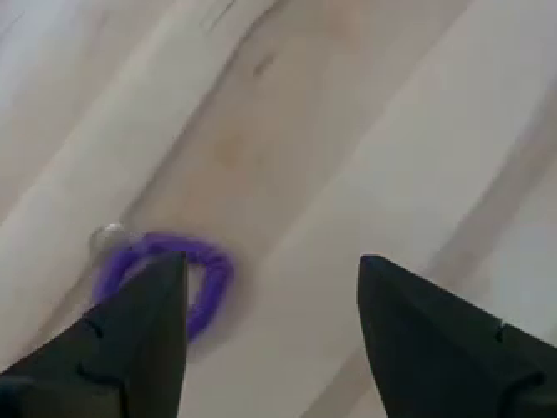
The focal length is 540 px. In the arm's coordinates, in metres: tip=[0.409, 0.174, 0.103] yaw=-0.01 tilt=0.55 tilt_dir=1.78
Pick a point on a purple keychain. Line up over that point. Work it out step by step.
Purple keychain: pixel (213, 254)
Going straight down, the gripper lands at: (291, 280)
Gap right in the picture ~ -0.028 m
Gap up in the picture ~ 0.009 m
Picture right, in the arm's axes = (cos(yaw), sin(yaw)) = (cos(-0.01), sin(-0.01)) = (1.000, -0.010)
Picture up, in the arm's axes = (-sin(yaw), cos(yaw)) = (0.010, 1.000)
Move = gap right * picture right + gap up * picture up = -0.028 * (1.000, -0.010) + 0.009 * (0.010, 1.000) = (-0.028, 0.009) m
New position = tip + move = (0.409, 0.174) + (-0.028, 0.009) = (0.381, 0.183) m
Distance to move = sqrt((-0.028)**2 + 0.009**2) = 0.029 m
Lined up before the move (within 0.02 m)? 0.029 >= 0.02, so no
